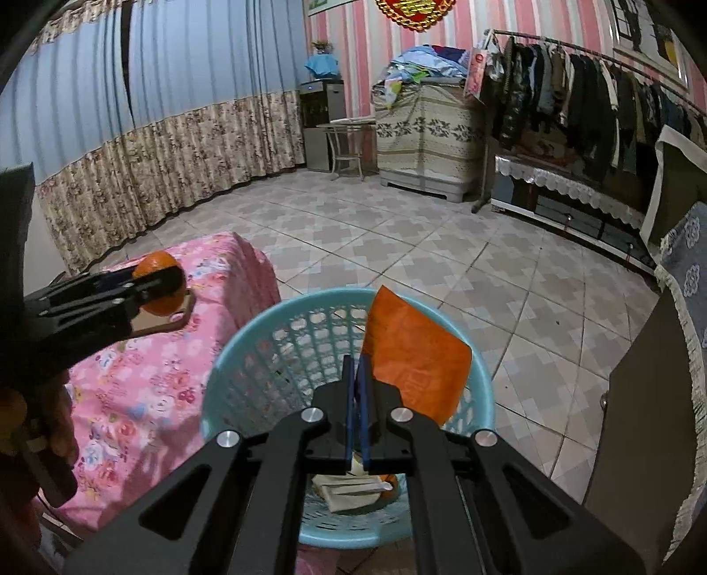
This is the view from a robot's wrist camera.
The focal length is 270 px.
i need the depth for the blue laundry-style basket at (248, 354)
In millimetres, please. 254 millimetres
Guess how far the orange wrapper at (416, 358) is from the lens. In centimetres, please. 13.3 centimetres
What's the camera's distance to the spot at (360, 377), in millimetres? 103 millimetres
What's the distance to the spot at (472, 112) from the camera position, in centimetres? 139.5 centimetres
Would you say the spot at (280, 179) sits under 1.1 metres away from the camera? No
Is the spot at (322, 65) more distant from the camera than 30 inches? Yes
